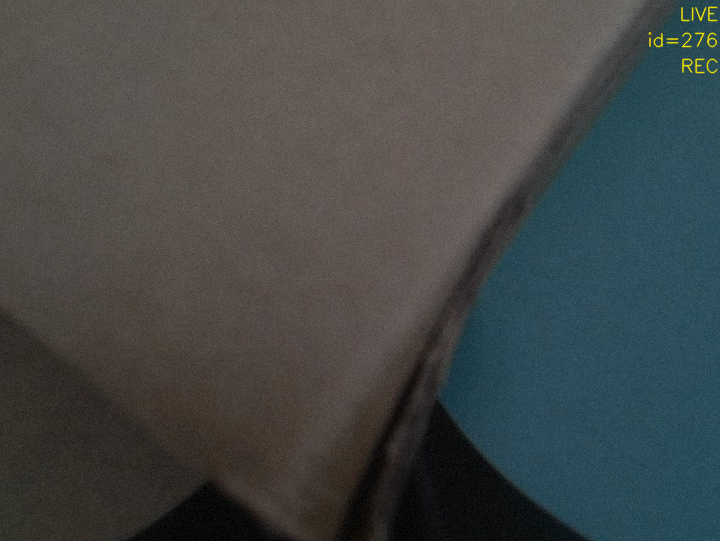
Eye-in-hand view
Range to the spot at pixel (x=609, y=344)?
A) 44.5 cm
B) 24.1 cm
B) 24.1 cm
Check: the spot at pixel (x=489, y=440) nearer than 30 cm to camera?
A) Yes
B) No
A) Yes
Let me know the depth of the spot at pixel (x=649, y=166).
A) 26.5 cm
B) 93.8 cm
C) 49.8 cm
A) 26.5 cm
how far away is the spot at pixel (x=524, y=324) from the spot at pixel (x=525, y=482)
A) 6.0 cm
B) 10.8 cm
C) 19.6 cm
A) 6.0 cm
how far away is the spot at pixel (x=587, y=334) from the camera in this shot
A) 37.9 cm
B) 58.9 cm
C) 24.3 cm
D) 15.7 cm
C) 24.3 cm
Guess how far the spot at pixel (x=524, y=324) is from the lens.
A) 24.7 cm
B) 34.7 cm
A) 24.7 cm
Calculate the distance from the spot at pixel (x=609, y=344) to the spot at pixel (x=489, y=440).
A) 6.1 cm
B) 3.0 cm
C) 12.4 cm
A) 6.1 cm
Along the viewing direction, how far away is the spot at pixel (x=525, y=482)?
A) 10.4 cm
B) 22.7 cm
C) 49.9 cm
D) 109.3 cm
B) 22.7 cm
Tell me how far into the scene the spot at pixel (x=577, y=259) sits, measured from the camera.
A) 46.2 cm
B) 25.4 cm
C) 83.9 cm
B) 25.4 cm
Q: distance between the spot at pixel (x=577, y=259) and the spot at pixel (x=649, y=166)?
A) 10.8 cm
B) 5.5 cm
B) 5.5 cm
